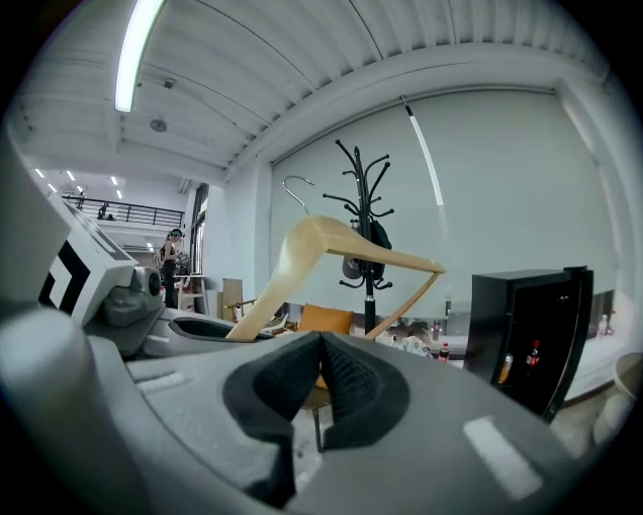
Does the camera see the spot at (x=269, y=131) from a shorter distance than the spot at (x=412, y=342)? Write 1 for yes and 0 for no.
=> 0
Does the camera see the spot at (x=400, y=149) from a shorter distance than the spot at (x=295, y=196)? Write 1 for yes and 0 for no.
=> 1
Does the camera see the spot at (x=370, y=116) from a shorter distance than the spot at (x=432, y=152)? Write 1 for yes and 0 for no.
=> 0
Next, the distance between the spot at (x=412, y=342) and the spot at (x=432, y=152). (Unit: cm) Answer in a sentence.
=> As the crow flies, the spot at (x=412, y=342) to the spot at (x=432, y=152) is 138.5cm.
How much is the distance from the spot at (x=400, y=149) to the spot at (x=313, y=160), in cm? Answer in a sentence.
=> Going straight from the spot at (x=400, y=149) to the spot at (x=313, y=160) covers 89.1cm.
